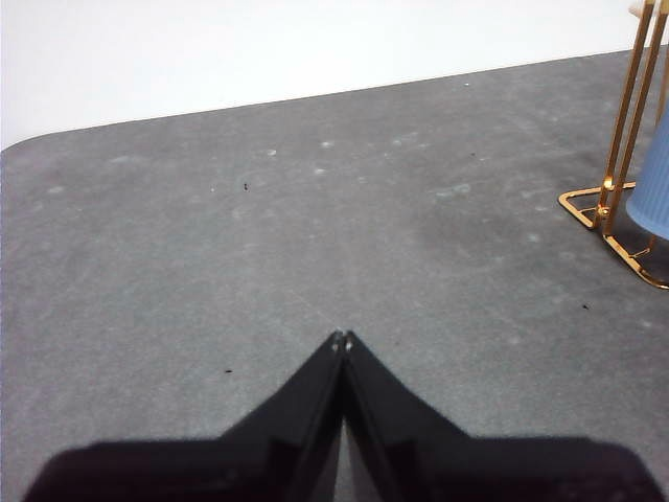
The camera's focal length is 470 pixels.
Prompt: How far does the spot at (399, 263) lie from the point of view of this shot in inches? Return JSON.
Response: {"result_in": 13.6}

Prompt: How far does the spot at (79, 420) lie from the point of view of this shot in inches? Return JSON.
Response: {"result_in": 10.2}

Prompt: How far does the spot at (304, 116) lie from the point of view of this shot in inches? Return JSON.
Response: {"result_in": 24.4}

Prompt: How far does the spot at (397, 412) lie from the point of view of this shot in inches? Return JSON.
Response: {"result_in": 3.4}

